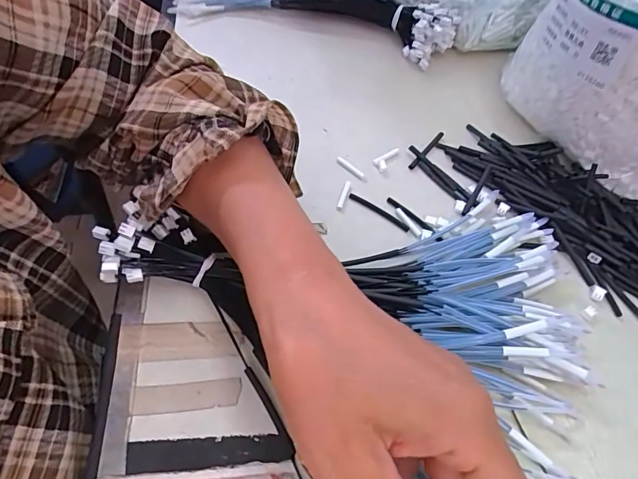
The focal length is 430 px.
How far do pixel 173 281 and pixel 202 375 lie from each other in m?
0.060

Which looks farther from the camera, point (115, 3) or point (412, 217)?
point (412, 217)

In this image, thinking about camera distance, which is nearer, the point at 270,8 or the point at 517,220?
the point at 517,220

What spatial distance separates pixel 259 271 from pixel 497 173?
0.756 ft

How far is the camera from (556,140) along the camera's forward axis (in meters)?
0.339

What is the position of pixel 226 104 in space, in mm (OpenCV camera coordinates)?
(-51, -75, 238)

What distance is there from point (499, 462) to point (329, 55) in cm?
38.8

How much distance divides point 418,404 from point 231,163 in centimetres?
13.7

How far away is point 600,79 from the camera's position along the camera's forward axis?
28.8cm

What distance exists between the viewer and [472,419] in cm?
14.4

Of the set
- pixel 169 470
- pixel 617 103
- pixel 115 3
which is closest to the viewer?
pixel 169 470

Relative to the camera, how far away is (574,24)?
28.9 cm

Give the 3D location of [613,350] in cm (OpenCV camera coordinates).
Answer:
(18.1, 6.8, 26.4)

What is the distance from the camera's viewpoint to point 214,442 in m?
0.218

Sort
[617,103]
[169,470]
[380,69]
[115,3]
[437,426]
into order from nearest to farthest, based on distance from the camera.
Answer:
1. [437,426]
2. [169,470]
3. [115,3]
4. [617,103]
5. [380,69]

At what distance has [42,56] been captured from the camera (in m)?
0.199

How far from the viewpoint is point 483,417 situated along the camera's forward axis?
0.476 ft

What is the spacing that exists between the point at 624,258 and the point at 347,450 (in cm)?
25.2

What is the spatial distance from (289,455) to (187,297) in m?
0.106

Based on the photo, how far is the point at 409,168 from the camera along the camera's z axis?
1.096 ft

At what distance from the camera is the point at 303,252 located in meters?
0.179

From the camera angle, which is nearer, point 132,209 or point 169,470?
point 169,470

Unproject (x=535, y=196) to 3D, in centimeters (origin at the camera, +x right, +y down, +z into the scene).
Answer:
(15.9, -3.2, 31.5)
